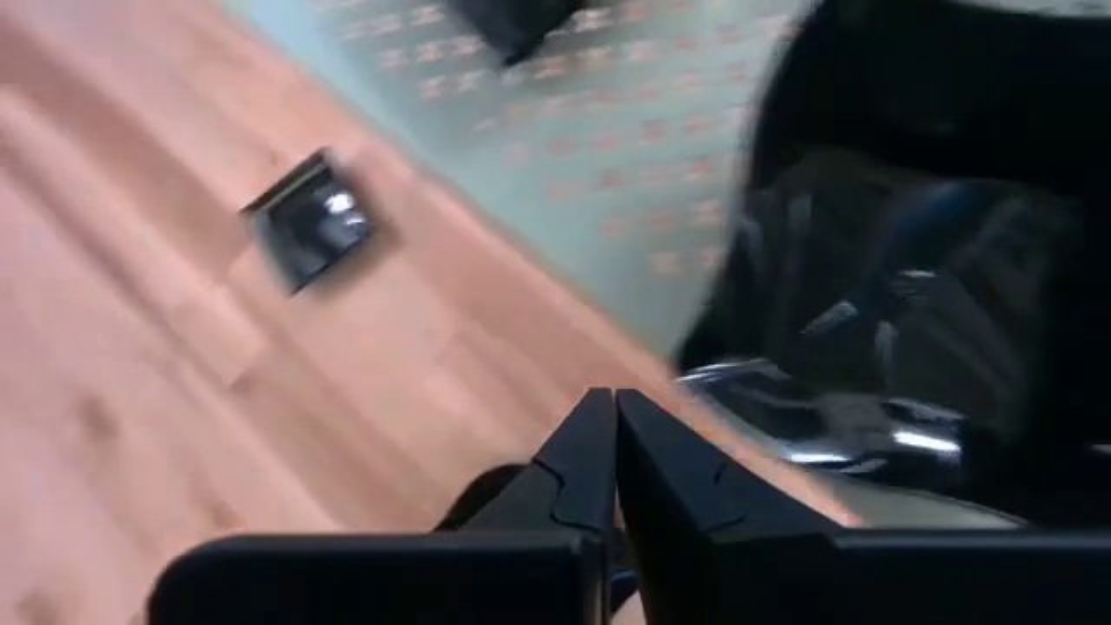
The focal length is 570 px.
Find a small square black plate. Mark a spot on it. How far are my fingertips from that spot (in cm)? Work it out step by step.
Where the fingertips would meet: at (620, 410), depth ≈ 10.9 cm
Small square black plate: at (309, 219), depth ≈ 32.2 cm
Forward = object depth − fingertip depth = 32.2 − 10.9 = 21.3 cm
Right of the fingertips ≈ -15.8 cm
Down from the fingertips ≈ -7.3 cm
Distance = √(forward² + right² + down²) = √(21.3² + (-15.8)² + (-7.3)²) = 27.5 cm
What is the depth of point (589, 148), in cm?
14.3
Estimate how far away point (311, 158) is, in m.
0.327
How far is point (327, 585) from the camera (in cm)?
3.6
